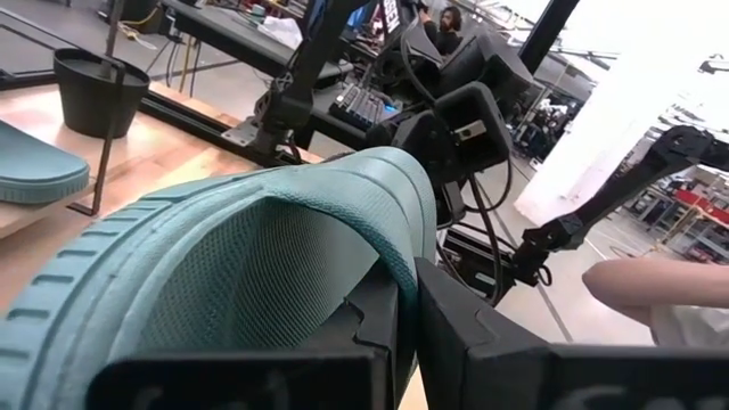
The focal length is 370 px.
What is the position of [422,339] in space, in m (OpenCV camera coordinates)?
(0.012, 0.030, 0.083)

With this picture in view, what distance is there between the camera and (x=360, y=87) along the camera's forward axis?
1.323m

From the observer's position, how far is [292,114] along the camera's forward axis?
26.53 inches

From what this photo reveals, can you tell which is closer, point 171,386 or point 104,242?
point 171,386

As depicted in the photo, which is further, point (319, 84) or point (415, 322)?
point (319, 84)

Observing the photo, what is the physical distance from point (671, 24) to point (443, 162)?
4254mm

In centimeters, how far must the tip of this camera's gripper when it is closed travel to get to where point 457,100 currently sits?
18.7

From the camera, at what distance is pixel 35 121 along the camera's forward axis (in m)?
0.523

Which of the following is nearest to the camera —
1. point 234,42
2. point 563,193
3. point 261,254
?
point 261,254

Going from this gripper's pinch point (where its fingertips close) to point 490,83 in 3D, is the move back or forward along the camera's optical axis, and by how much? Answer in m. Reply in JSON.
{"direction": "forward", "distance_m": 0.214}

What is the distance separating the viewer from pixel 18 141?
364 millimetres

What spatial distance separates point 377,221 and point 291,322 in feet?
0.214

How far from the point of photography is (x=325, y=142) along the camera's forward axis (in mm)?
1031

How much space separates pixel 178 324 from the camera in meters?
0.091

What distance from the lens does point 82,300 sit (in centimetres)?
6.7

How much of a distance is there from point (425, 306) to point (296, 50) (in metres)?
0.656

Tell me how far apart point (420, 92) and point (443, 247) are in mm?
482

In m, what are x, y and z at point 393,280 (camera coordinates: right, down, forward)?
(0.006, 0.017, 0.087)

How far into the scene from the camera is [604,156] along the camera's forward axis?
11.816ft

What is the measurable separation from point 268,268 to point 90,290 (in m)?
0.054

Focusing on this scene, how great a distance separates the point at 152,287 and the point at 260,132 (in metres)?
0.670

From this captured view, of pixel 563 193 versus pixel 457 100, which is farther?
pixel 563 193

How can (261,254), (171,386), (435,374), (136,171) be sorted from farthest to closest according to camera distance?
(136,171)
(261,254)
(435,374)
(171,386)

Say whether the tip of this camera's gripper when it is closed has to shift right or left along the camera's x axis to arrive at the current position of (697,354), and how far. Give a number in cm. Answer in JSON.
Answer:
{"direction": "right", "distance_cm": 2.1}

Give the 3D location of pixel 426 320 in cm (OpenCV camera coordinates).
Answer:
(1.3, 2.4, 7.9)

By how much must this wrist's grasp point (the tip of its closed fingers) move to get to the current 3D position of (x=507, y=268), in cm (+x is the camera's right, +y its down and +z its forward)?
(29.2, 11.0, 68.8)

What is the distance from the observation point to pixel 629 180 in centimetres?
60.9
